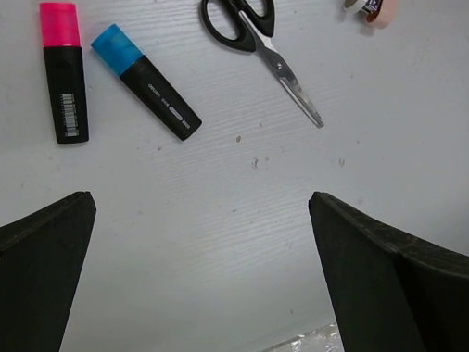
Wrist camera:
1. If the blue-capped highlighter @ 125,59 had to be moved to sit on the centre marker, should it go right or left?
right
2. If x were measured rightward from the left edge, which of the blue-capped highlighter @ 125,59 and the image centre would have the higher x, the object or the centre?
the centre
3. Which side of the pink-capped highlighter @ 61,43 is its near side to the gripper, right or left, as the camera sees it?
right
4. Suppose the picture is rotated 360 degrees. Which side of the gripper would the pink-capped highlighter @ 61,43 then be on, left or right?
left
